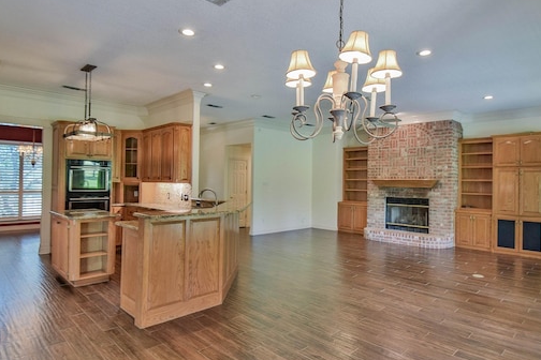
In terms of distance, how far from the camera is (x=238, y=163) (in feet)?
33.0

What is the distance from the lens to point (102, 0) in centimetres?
296

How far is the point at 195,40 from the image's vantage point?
3.75 m

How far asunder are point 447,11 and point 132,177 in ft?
20.6

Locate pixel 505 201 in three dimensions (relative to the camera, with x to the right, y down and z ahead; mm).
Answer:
(4834, 452, 6818)

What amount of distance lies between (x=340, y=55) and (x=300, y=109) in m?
0.52

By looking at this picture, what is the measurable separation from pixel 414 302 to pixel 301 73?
121 inches

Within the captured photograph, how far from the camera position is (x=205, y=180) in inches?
410

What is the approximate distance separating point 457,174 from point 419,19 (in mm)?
5429

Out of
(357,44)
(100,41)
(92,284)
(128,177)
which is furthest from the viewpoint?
(128,177)

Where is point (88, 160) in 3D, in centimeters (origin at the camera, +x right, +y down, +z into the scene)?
(-334, -37, 634)

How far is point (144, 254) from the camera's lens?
129 inches

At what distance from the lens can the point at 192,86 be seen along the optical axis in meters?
5.66

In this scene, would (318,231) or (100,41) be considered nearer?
(100,41)

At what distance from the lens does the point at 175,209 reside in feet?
19.7

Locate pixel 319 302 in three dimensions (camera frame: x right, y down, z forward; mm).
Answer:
(578, 1439, 3976)

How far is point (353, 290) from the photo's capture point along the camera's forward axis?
173 inches

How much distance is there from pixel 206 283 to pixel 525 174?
6.53m

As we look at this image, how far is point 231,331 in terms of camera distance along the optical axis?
3235mm

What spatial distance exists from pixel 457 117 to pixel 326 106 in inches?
123

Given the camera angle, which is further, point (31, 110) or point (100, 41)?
point (31, 110)

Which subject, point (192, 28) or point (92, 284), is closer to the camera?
point (192, 28)

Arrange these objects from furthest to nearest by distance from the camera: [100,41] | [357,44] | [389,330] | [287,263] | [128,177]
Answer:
[128,177], [287,263], [100,41], [389,330], [357,44]
